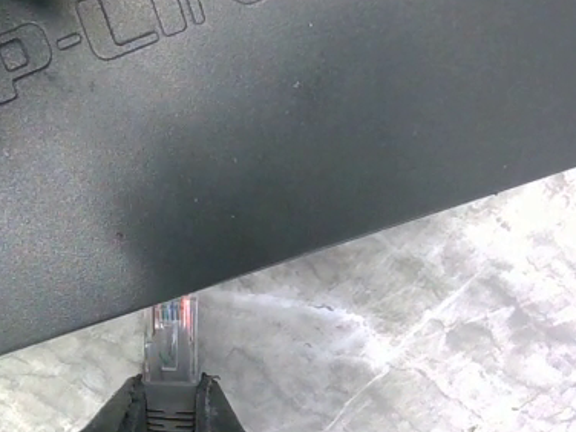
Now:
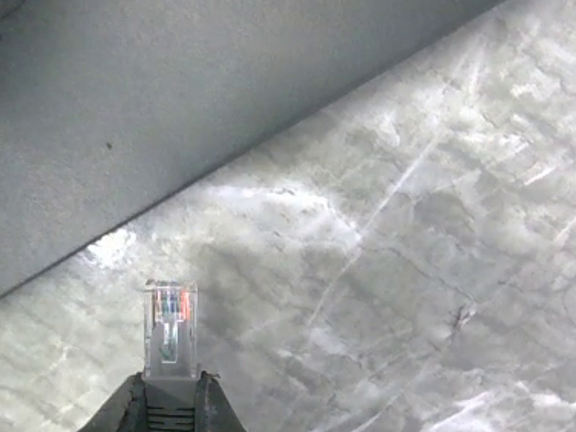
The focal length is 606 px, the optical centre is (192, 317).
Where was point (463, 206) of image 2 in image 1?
[492, 337]
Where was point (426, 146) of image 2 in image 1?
[468, 279]
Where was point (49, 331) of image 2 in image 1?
[58, 414]
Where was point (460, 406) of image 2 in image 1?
out of view
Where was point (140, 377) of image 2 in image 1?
on the gripper
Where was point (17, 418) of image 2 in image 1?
out of view
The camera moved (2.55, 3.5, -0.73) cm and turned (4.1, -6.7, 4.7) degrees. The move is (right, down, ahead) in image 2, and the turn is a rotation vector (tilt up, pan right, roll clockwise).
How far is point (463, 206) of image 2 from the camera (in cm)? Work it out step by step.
In image 1: (492, 337)
Lens distortion: small
With the camera's turn undone = (492, 337) rotated by (-4.1, 6.7, -4.7) degrees = (590, 354)
Shift in y = 354 - 206 = 148 px
Pixels from centre = 354 - 317 = 37 px
Depth = (focal length * move down - pixels from centre * move ahead) / shift = (606 * 3.5 - 37 * (-0.73)) / 148 = (2121 - (-27.01)) / 148 = 2148.01 / 148 = 14.5 cm
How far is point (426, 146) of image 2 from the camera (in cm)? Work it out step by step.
In image 1: (468, 279)
Lens distortion: small
With the camera's turn undone = (468, 279) rotated by (-4.1, 6.7, -4.7) degrees = (555, 295)
Shift in y = 295 - 146 = 149 px
Pixels from centre = 295 - 317 = -22 px
Depth = (focal length * move down - pixels from centre * move ahead) / shift = (606 * 3.5 - (-22) * (-0.73)) / 149 = (2121 - 16.06) / 149 = 2104.94 / 149 = 14.1 cm
